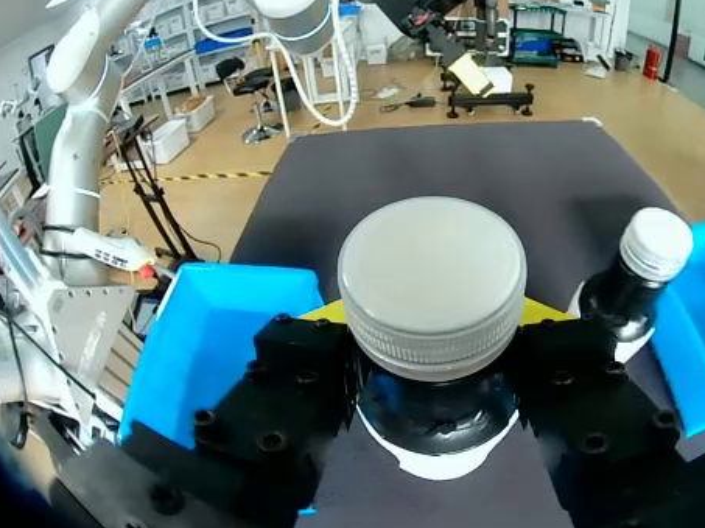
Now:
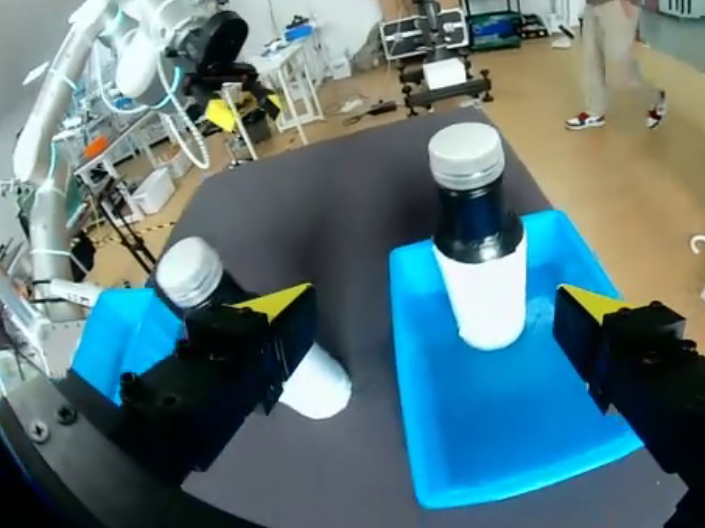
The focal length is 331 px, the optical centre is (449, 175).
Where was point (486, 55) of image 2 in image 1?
[524, 69]
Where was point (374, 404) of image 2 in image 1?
hidden
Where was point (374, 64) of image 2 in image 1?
[410, 57]
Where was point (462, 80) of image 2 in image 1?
[507, 90]
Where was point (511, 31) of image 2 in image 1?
[549, 51]
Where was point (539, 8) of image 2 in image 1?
[578, 34]
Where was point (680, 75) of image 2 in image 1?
[702, 123]
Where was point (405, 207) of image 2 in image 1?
[578, 206]
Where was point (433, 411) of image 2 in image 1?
[667, 371]
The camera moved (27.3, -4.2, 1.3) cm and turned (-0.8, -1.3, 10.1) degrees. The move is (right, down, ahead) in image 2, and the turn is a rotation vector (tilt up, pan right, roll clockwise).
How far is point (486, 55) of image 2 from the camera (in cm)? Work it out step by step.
Match in image 1: (524, 69)
Lens distortion: too large to triangulate
Estimated depth ~ 348.0 cm
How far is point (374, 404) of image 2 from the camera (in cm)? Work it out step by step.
Match in image 1: hidden, so can't triangulate
Estimated depth ~ 23.7 cm
